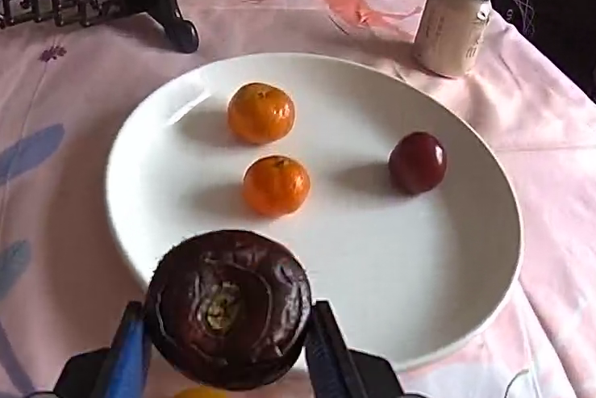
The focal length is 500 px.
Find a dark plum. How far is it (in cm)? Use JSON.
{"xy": [418, 163], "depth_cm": 29.8}
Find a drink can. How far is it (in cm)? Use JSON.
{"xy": [452, 36], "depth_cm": 40.6}
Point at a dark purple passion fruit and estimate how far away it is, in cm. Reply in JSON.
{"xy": [227, 320], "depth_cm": 11.1}
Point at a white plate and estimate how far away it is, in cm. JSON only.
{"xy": [452, 287], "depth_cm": 26.1}
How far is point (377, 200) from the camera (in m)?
0.311
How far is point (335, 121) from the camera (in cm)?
36.0
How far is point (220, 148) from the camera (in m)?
0.334
